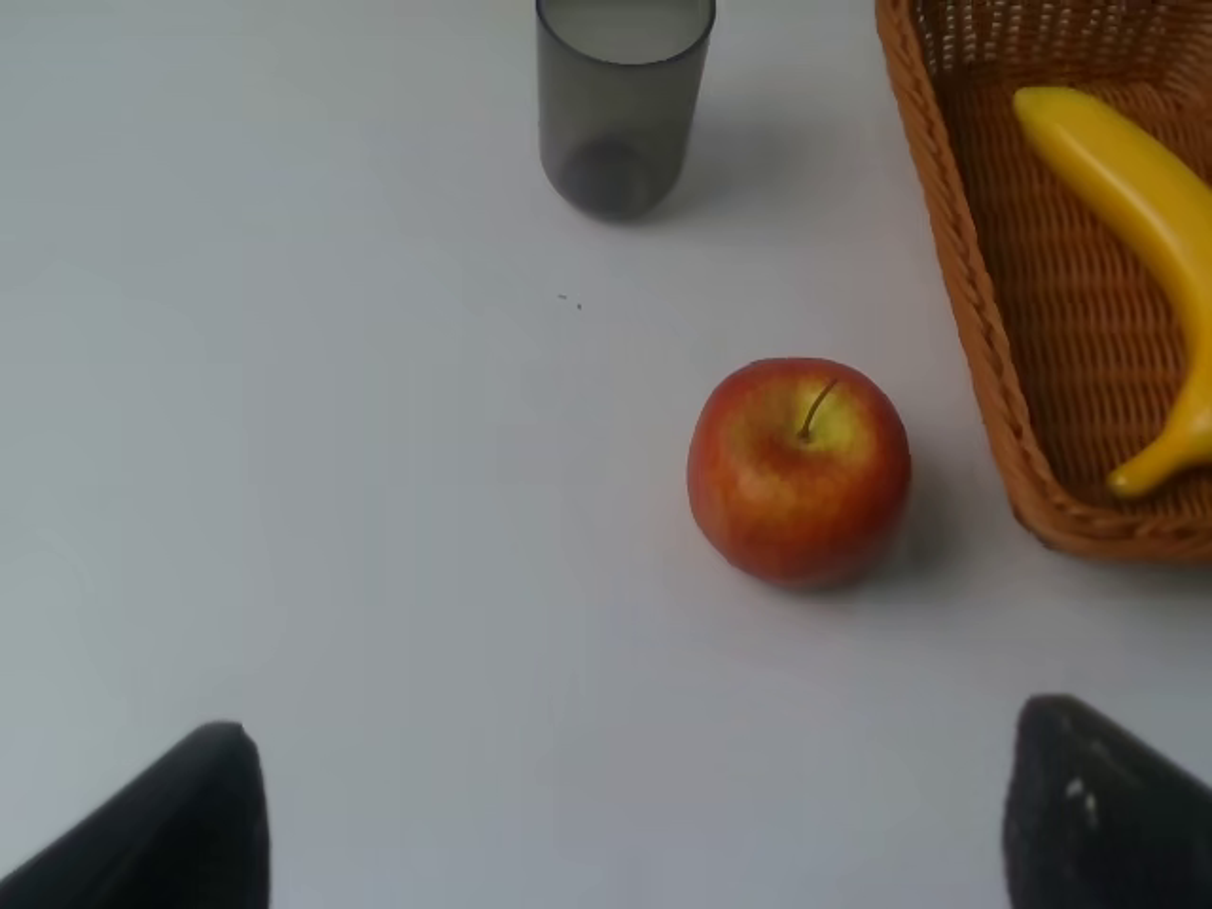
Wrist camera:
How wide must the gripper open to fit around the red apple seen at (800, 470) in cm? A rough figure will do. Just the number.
8
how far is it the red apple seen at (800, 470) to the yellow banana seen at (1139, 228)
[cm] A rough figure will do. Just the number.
21
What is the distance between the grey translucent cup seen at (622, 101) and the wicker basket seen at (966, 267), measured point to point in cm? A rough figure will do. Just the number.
14
